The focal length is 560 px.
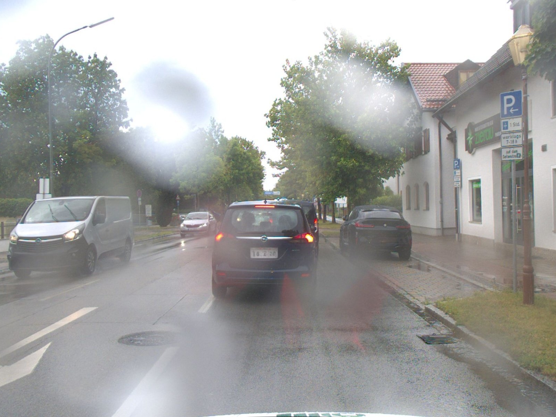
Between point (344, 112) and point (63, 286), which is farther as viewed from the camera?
point (344, 112)

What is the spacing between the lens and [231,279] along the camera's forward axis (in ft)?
29.3

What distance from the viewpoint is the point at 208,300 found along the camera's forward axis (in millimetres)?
8996

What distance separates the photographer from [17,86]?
31.0 metres

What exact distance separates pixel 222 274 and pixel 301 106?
21741 mm

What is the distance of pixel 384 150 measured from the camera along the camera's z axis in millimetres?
29388

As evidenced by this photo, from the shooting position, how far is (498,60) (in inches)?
370

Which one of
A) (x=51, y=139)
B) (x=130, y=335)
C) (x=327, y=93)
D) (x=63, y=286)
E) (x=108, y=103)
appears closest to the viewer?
(x=130, y=335)

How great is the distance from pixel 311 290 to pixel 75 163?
85.4ft

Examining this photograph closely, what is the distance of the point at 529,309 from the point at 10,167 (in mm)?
28200

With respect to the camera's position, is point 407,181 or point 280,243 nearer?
point 280,243

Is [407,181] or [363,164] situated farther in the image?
[407,181]

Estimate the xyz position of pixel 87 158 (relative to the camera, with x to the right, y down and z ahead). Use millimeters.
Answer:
(-10426, -2600, 30886)

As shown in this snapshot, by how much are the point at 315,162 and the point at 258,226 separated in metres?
23.8

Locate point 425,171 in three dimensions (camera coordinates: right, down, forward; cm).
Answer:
(806, -192, 3036)

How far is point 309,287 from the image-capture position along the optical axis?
9.08 metres

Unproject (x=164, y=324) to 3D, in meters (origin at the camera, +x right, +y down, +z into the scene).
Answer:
(-1.51, 1.47, 7.55)

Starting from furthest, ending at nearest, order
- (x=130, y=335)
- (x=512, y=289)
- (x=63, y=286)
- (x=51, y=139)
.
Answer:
1. (x=51, y=139)
2. (x=63, y=286)
3. (x=512, y=289)
4. (x=130, y=335)

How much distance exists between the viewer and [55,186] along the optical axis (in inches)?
1194

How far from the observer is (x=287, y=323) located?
8836mm

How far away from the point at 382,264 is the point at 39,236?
915cm

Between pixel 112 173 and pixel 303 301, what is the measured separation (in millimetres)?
25226

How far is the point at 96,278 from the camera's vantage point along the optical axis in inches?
522
